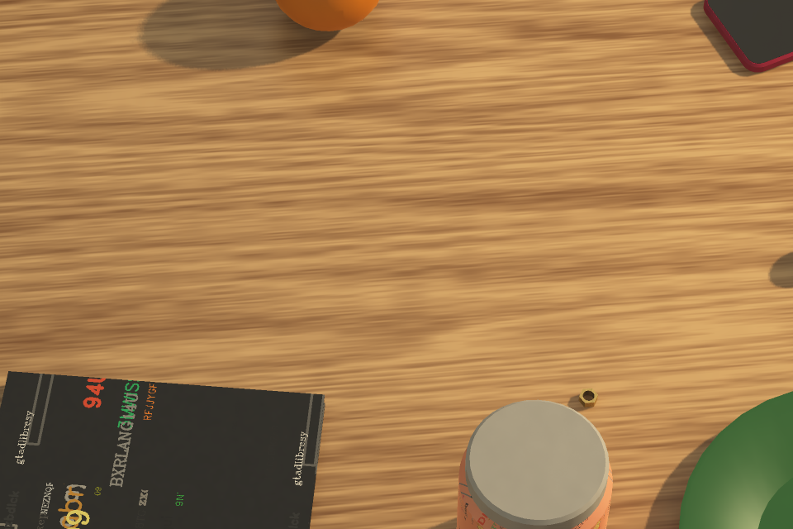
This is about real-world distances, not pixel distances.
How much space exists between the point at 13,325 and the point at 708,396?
41.4 centimetres

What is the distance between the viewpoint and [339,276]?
1328mm

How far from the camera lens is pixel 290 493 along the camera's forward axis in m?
1.232

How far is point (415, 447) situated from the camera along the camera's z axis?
1261 millimetres

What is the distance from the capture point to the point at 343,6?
1.394 metres

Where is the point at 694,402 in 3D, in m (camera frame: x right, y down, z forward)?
(0.174, 0.080, 1.277)

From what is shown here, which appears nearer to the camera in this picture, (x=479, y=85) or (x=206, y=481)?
(x=206, y=481)

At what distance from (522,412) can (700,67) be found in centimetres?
37.0

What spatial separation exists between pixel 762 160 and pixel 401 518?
340mm

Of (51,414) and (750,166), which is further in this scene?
(750,166)

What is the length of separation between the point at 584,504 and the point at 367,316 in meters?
0.248

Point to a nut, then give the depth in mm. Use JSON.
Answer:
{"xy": [588, 393], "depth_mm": 1278}

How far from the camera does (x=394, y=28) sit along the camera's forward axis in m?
1.440

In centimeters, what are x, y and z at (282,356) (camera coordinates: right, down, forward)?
(-6.7, 5.5, 129.6)

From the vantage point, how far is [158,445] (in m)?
1.250

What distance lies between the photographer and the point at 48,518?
122.4cm

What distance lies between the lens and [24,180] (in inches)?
53.95

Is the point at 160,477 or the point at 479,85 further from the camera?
the point at 479,85
